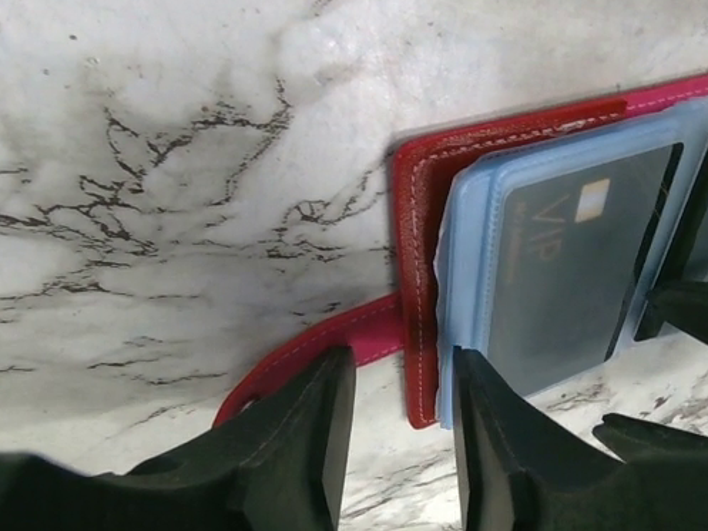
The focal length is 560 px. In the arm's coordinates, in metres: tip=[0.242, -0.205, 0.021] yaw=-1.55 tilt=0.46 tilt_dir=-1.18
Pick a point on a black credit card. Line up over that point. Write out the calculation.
Black credit card: at (579, 229)
Going straight down, the gripper lands at: (391, 344)
Error right in the image ≈ 0.049 m
Error up in the image ≈ 0.030 m
Image right, in the arm's axes = (cos(yaw), sin(yaw)) = (cos(-1.55), sin(-1.55)) = (0.021, -1.000)
Image up, in the arm's axes = (-sin(yaw), cos(yaw)) = (1.000, 0.021)
Move = error right × image right + error up × image up = 0.049 × (0.021, -1.000) + 0.030 × (1.000, 0.021) = (0.031, -0.048) m
Goal = tip + move = (0.242, -0.205) + (0.031, -0.048) = (0.273, -0.253) m
Distance to move = √(0.031² + (-0.048)²) = 0.057 m
Lined up already (within 0.02 m)? 0.057 ≥ 0.02, so no
